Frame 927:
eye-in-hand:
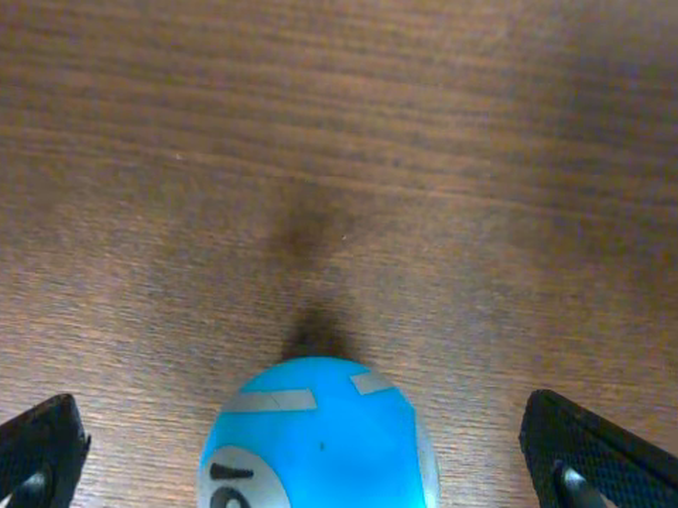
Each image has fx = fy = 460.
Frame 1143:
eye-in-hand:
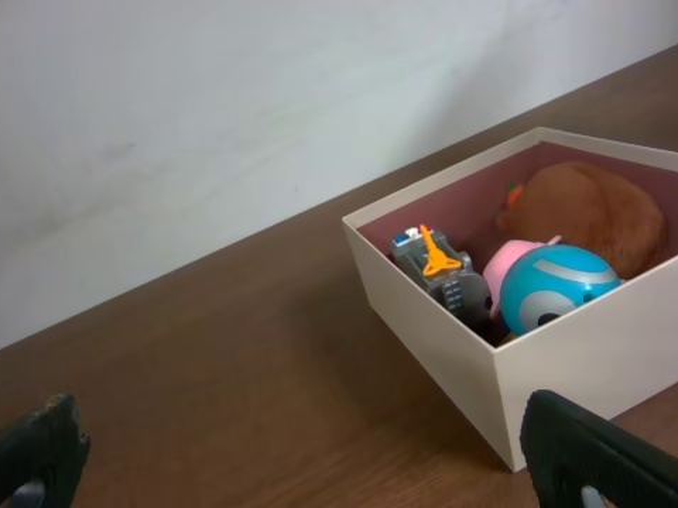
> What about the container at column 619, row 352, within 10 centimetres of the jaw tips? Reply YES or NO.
NO.
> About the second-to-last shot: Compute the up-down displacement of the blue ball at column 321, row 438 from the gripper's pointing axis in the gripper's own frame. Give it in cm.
Jog 0.6 centimetres down.
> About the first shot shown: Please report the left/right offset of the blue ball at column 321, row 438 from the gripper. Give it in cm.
I'd say 0.4 centimetres right.
